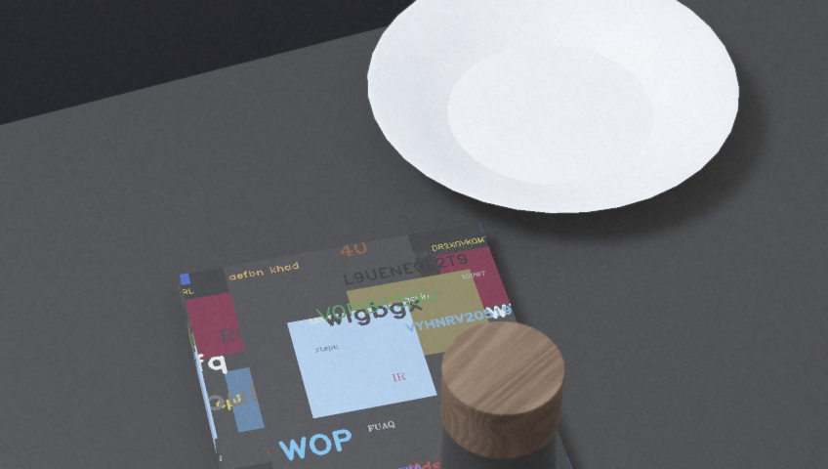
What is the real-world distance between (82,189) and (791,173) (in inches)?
13.04

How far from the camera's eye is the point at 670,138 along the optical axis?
100.6 centimetres

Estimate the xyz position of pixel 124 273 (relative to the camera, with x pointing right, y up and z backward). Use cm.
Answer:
(-13.0, -1.7, -95.7)

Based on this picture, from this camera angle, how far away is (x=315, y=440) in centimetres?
87.6

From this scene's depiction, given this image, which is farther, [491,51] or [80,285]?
[491,51]

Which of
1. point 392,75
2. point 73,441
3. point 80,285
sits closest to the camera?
point 73,441

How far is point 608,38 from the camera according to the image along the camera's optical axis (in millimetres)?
1057

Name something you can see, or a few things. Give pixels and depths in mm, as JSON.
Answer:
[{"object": "plate", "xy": [554, 98], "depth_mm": 1032}]

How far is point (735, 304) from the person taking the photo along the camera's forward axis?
94.4 centimetres

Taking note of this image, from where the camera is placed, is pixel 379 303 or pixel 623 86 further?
pixel 623 86

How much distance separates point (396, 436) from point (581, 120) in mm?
217

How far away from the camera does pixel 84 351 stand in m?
0.924

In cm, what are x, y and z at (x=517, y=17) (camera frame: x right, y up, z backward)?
(5.2, 10.8, -106.4)

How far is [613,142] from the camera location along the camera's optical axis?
1.011 meters

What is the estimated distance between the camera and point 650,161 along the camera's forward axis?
99.5 cm

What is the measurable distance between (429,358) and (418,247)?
0.214ft

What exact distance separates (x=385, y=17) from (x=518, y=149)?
313 mm

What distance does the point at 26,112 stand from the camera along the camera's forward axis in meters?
1.243
